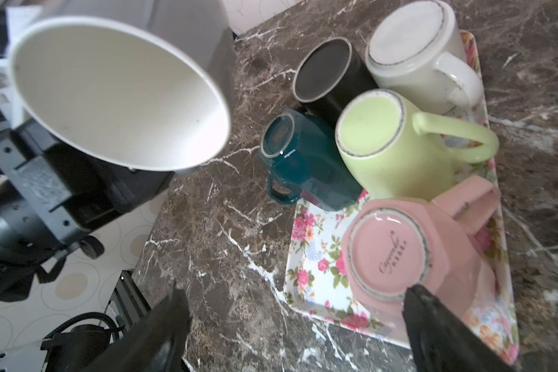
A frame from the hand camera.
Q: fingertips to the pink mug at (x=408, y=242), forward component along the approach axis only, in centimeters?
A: 4 centimeters forward.
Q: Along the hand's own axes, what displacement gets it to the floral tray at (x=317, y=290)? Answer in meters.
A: The gripper should go 0.02 meters to the right, 0.16 meters down and 0.13 meters forward.
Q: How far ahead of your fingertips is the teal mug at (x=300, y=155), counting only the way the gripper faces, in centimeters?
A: Roughly 14 centimeters.
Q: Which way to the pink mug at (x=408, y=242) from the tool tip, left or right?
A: It's right for the pink mug at (x=408, y=242).
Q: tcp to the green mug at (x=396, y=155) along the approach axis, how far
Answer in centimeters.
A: 10 centimeters more.
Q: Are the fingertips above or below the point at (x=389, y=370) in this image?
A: The fingertips appear above the point at (x=389, y=370) in the image.
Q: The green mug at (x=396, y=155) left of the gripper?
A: no
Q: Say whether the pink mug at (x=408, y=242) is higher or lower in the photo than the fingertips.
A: In the photo, the pink mug at (x=408, y=242) appears higher than the fingertips.
